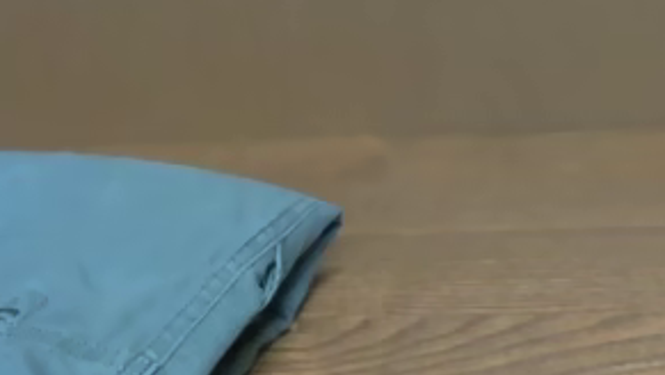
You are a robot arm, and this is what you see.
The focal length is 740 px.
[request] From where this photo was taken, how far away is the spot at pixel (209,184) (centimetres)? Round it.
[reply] That's 41 centimetres.
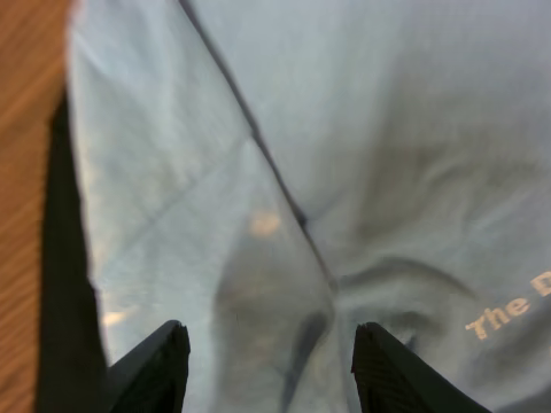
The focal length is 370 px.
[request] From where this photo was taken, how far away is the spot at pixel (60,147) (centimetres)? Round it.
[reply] That's 15 centimetres.
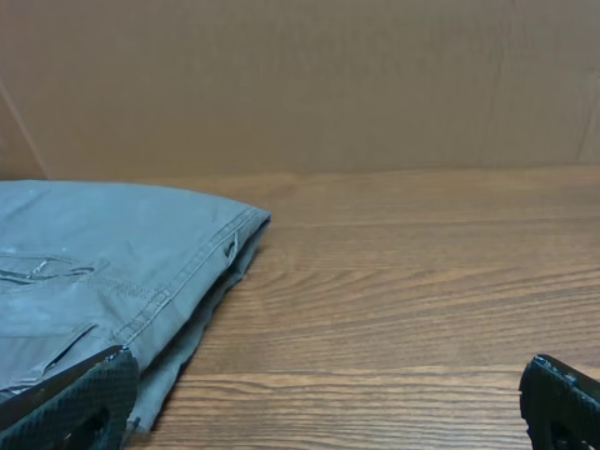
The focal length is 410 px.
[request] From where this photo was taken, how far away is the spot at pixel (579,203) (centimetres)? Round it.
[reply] That's 48 centimetres.
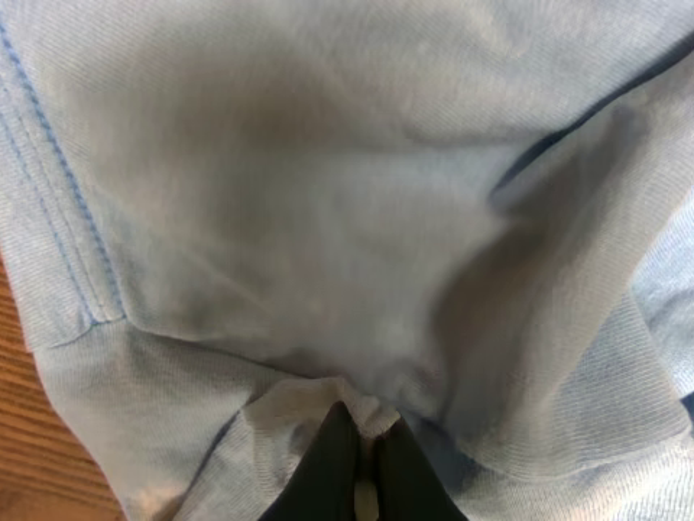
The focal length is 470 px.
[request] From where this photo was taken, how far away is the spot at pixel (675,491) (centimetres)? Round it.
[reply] That's 10 centimetres.
